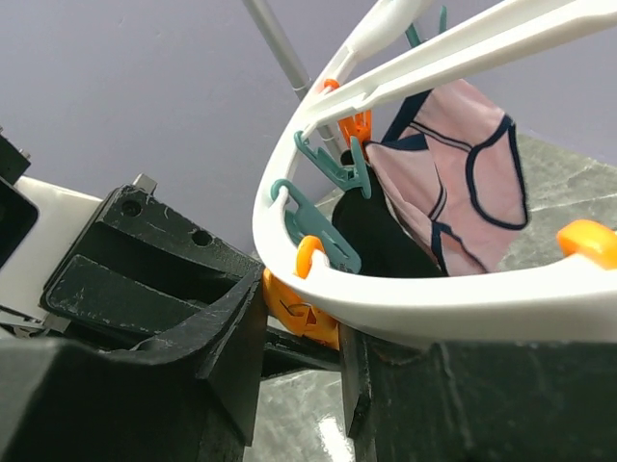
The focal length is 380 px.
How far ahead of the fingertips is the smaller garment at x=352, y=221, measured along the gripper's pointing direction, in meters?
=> About 0.033 meters.
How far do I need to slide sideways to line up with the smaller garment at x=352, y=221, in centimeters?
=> 2.2 centimeters to the right.
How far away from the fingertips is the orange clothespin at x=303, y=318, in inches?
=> About 0.7 inches.
